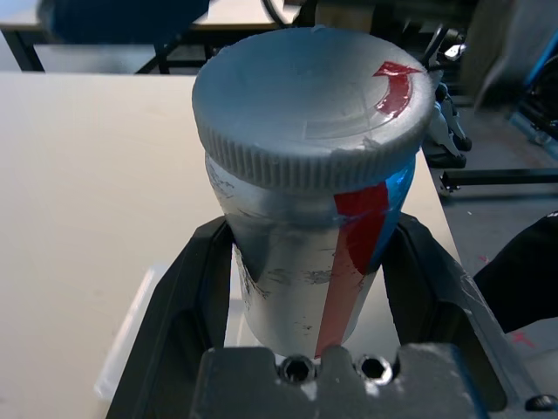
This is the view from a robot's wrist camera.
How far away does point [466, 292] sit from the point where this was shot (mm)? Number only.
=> 85
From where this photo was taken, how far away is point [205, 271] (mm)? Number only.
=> 96
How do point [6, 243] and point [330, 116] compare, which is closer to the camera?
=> point [330, 116]
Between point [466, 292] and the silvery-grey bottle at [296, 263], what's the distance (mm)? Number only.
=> 43
